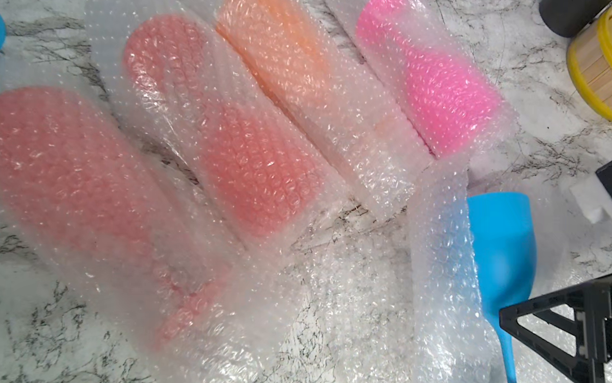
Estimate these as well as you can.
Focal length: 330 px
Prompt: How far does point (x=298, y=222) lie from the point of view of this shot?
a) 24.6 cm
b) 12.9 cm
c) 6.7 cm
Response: a) 24.6 cm

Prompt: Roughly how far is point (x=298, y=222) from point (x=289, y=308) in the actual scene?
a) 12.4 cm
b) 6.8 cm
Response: b) 6.8 cm

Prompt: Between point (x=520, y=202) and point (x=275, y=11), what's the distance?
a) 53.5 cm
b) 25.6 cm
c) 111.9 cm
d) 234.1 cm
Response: b) 25.6 cm

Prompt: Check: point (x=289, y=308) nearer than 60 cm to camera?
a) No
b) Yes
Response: b) Yes

